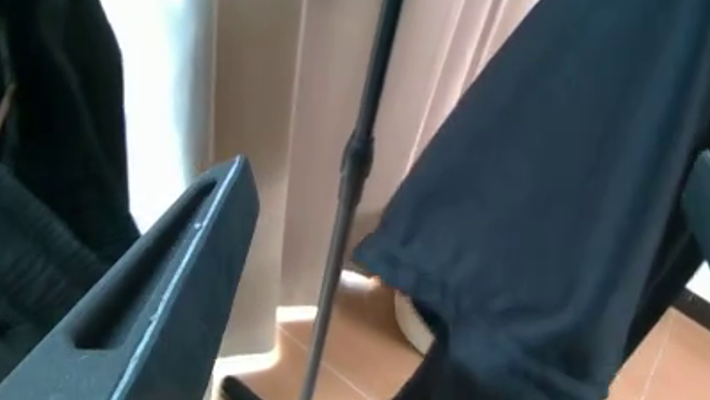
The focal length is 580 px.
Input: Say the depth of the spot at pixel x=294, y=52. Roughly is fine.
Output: 30 inches
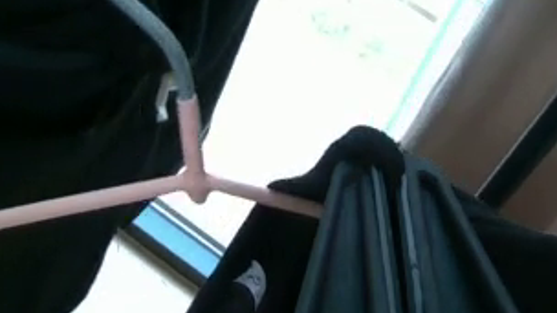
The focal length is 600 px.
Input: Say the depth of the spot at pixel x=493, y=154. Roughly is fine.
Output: 24 inches
